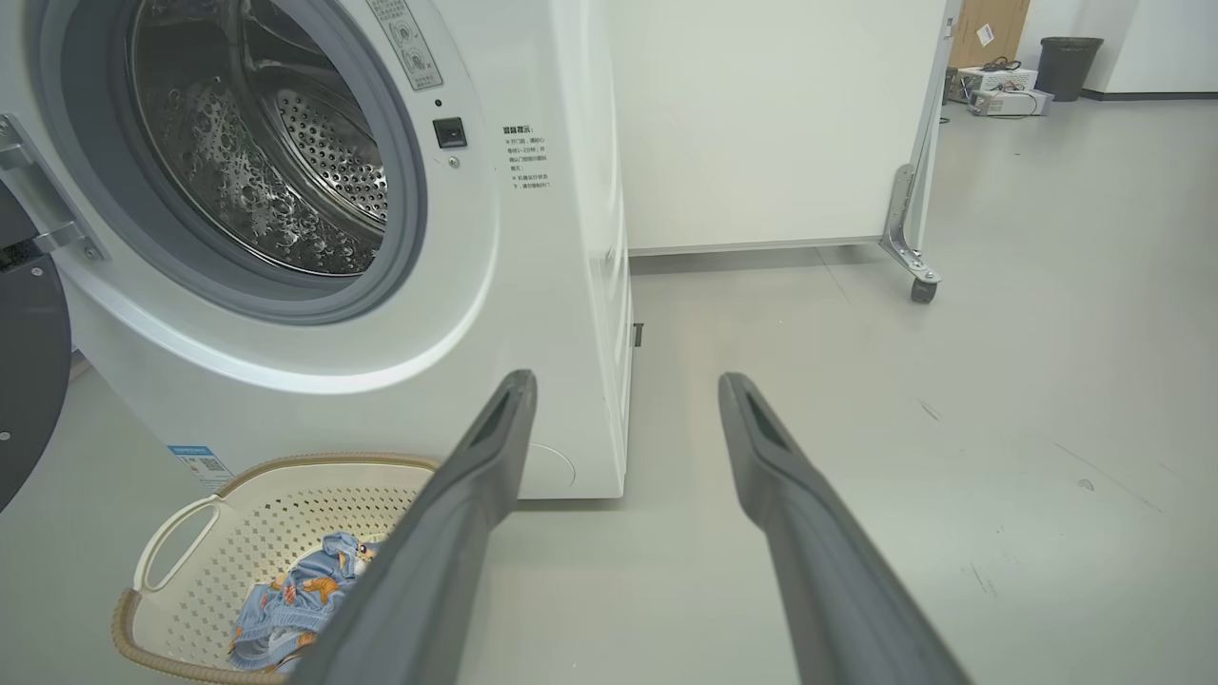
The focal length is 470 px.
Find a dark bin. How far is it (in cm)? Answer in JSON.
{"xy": [1068, 53], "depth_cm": 208.3}
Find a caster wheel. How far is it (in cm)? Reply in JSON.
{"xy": [924, 288], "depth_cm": 87.1}
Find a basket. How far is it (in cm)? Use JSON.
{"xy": [302, 498], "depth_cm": 53.7}
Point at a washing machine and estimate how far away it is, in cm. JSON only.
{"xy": [310, 177], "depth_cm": 68.7}
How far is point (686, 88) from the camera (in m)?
0.838
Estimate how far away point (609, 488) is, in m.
0.553
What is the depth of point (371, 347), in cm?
46.2
